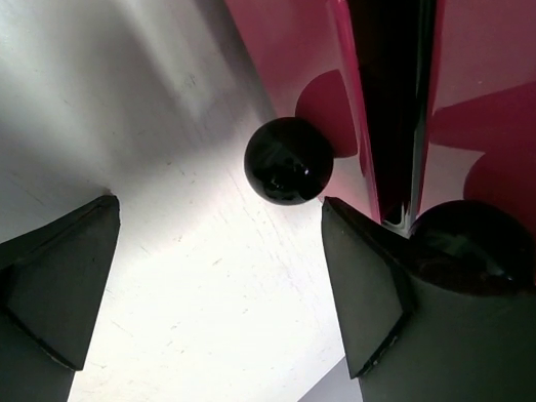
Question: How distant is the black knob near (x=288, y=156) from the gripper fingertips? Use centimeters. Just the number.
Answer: 4

